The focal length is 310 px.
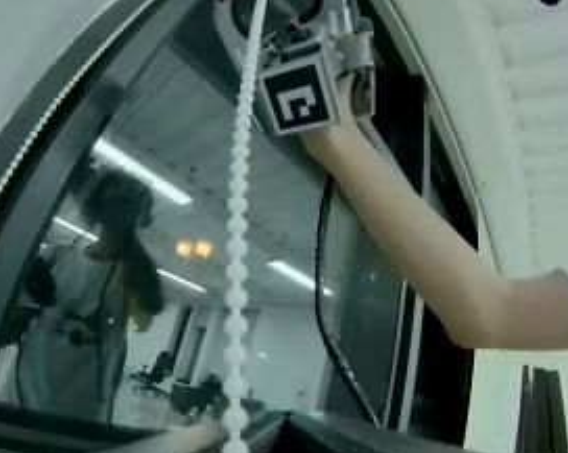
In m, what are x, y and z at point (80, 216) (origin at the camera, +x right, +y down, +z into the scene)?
(-0.175, -0.012, 0.247)

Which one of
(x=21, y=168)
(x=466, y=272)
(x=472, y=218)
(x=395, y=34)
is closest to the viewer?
(x=21, y=168)

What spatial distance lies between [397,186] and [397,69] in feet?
3.358

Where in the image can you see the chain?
(237, 276)

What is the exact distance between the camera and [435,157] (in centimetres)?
135.5

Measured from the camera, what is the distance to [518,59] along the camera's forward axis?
1163 millimetres

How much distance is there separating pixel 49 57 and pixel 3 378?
0.258 m

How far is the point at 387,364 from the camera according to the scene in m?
0.633

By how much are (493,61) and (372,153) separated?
1323 mm

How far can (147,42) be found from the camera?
0.970 ft

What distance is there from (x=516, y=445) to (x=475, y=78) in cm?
263.7

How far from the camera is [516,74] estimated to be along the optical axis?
1.225 m

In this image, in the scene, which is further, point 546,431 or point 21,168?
point 546,431

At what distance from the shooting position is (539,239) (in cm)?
213.9

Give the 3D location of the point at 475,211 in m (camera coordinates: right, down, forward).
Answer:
(1.026, -0.096, 1.548)

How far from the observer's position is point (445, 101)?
1157 millimetres

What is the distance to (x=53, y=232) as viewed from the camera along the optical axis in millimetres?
220

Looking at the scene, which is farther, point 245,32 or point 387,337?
point 387,337
